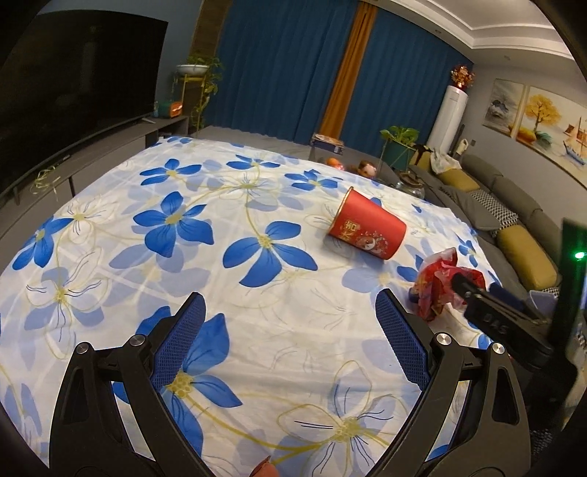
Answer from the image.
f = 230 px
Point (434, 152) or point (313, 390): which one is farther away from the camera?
point (434, 152)
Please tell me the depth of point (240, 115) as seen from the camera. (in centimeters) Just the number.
278.6
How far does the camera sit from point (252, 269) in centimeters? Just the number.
20.7
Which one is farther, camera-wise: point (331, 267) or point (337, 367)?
point (331, 267)
